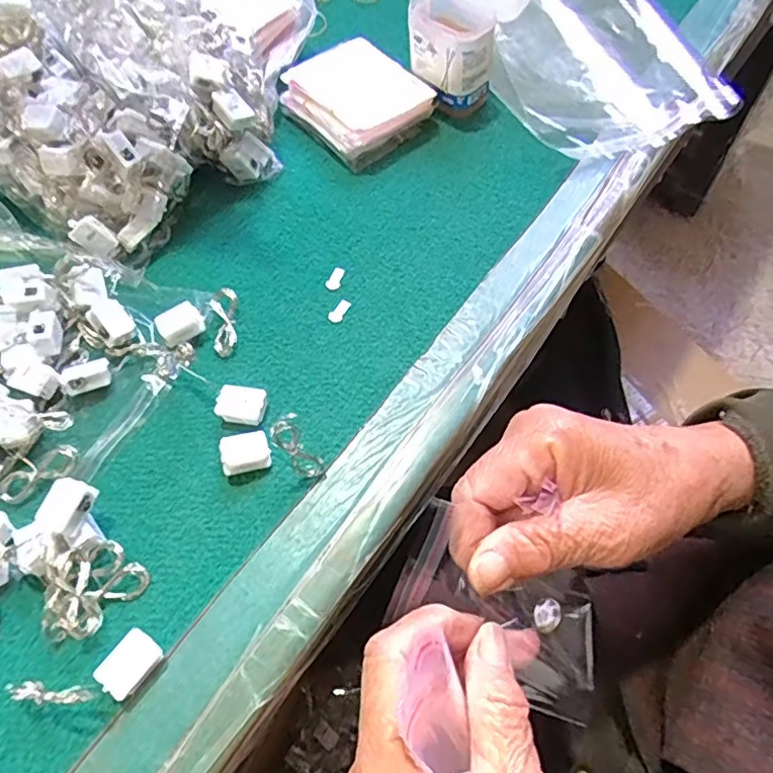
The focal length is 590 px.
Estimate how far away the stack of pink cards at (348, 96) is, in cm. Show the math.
Edge pixels: (301, 61), (400, 145)
True size ≈ 10.4 cm
Size in the image = √((400 − 301)² + (145 − 61)²) = 130 px
Distance from the camera = focal length × true size ÷ size in the image = 590 × 10.4 ÷ 130 = 47.2 cm
